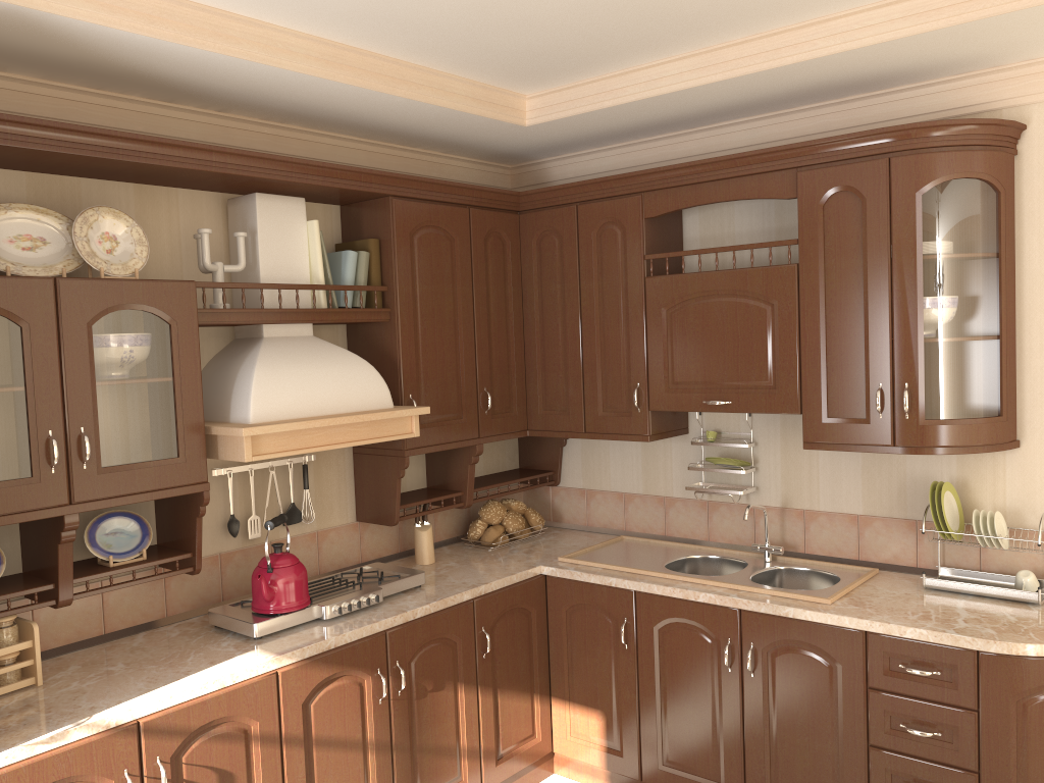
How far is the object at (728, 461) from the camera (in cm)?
350.4
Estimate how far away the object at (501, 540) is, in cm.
391.1
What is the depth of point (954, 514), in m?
2.928
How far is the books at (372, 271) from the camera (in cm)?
336.4
